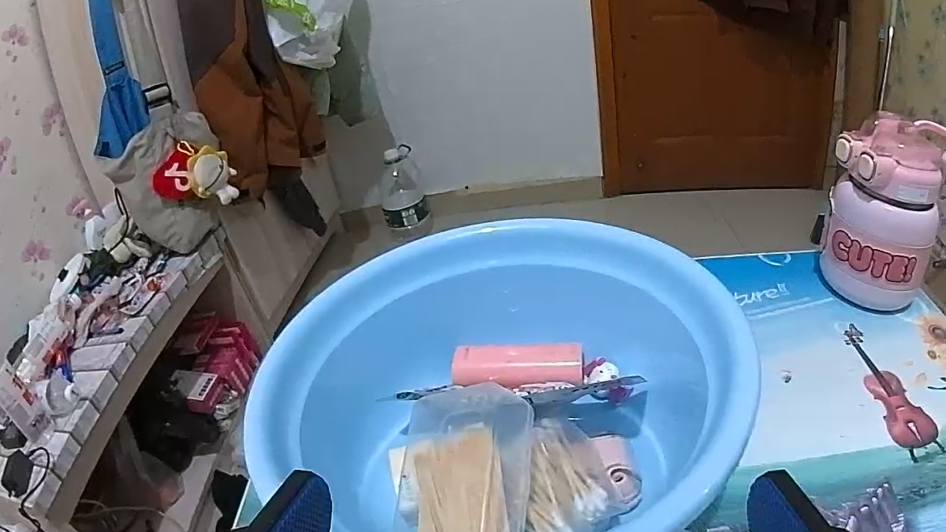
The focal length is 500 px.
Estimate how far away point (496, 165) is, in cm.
171.9
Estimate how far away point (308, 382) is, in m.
0.267
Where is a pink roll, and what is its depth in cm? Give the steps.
Position in the image: (517, 362)
Edges: (451, 369), (585, 366)
Apparent size = √((585 − 451)² + (369 − 366)²) = 134 px
Real size ≈ 8.8 cm
Depth = focal length × real size ÷ apparent size = 500 × 8.8 ÷ 134 = 32.8 cm
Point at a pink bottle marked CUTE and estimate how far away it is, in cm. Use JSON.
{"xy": [881, 219], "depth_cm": 32.0}
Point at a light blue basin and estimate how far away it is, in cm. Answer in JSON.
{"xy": [726, 348], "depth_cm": 22.5}
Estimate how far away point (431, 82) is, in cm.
150.3
